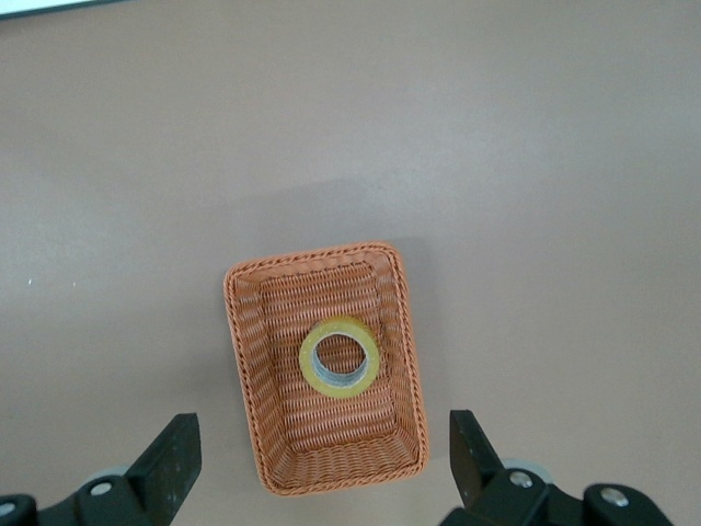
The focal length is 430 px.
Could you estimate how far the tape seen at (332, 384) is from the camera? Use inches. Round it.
24 inches.
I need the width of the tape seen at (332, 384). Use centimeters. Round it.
11 centimeters.
